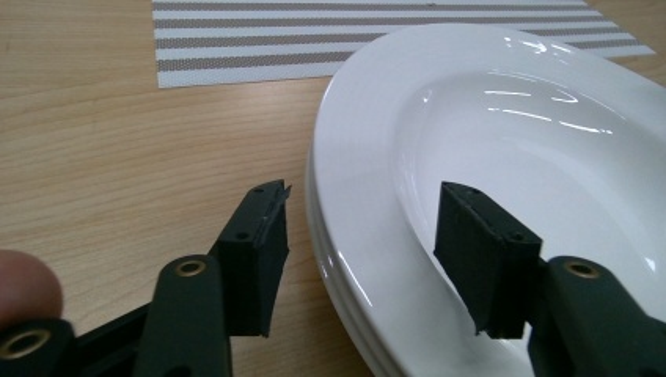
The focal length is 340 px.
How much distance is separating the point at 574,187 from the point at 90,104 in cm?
25.3

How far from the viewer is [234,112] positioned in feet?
0.613

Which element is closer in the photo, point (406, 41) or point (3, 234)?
point (3, 234)

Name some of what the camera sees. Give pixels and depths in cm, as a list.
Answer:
- plates (503,118): 18.1 cm

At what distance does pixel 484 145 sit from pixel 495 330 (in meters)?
0.126

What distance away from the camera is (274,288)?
3.38 inches

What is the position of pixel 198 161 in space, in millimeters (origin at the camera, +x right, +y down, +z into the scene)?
(-65, -13, 164)

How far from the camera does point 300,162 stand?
17.4 cm

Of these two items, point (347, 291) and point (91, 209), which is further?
point (91, 209)

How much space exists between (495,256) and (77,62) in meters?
0.228

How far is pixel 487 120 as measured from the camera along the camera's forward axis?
179 mm

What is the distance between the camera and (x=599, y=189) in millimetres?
178

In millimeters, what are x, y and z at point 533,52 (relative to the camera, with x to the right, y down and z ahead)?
(109, -74, 184)

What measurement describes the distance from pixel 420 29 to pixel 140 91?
151 mm

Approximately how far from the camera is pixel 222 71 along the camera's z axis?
0.671 feet

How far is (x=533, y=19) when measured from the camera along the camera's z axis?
335 mm

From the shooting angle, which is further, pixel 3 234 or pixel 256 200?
pixel 3 234

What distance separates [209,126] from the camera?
17.8 centimetres
